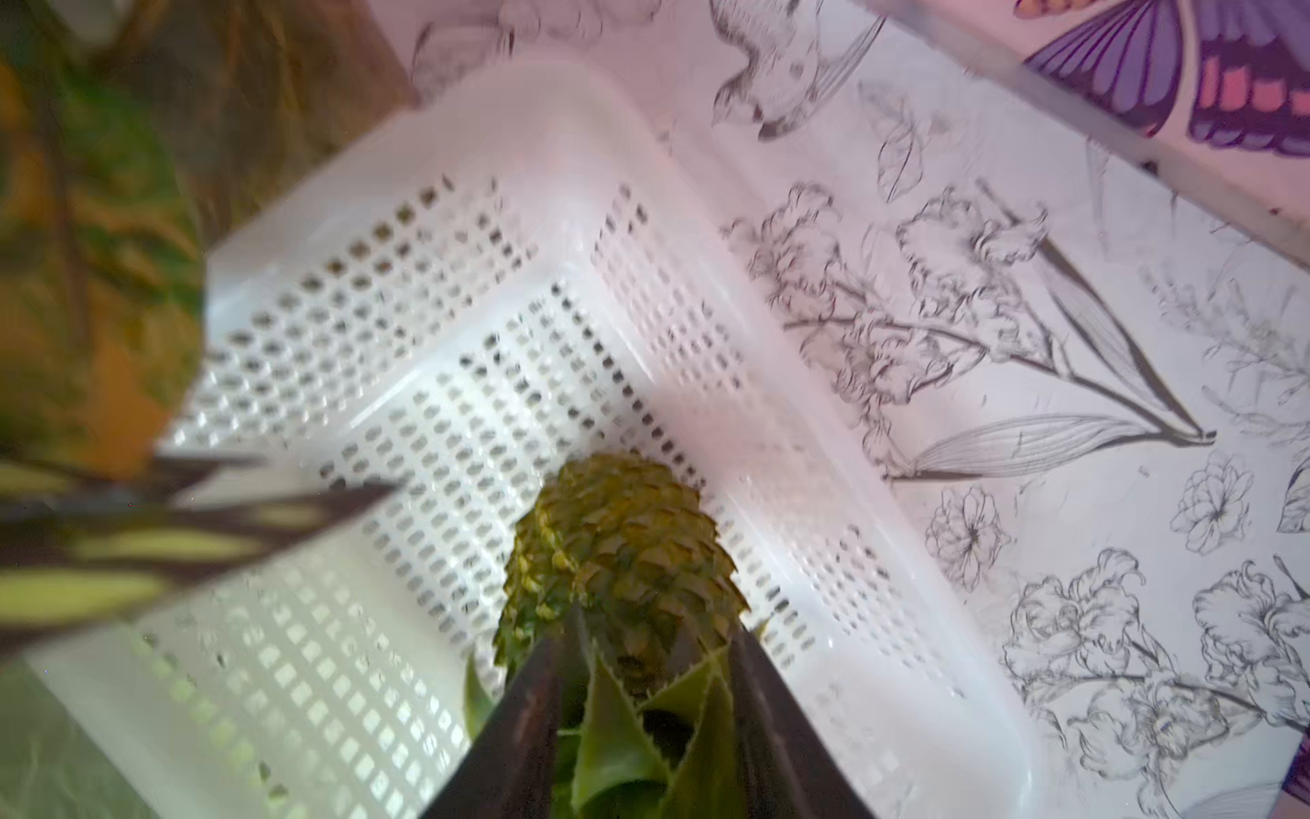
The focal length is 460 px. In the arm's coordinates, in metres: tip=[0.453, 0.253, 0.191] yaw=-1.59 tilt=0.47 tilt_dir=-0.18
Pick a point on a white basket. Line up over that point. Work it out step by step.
White basket: pixel (488, 308)
Going straight down, the gripper lands at: (623, 493)
Error right in the image ≈ -0.074 m
Error up in the image ≈ 0.097 m
Image right, in the arm's axes = (cos(yaw), sin(yaw)) = (cos(-1.59), sin(-1.59)) = (-0.019, -1.000)
Image up, in the arm's axes = (-sin(yaw), cos(yaw)) = (1.000, -0.019)
Move = error right × image right + error up × image up = -0.074 × (-0.019, -1.000) + 0.097 × (1.000, -0.019) = (0.098, 0.072) m
New position = tip + move = (0.453, 0.253) + (0.098, 0.072) = (0.551, 0.325) m
Distance to move = √(0.098² + 0.072²) = 0.122 m
Lined up before moving (within 0.02 m)? 0.122 ≥ 0.02, so no
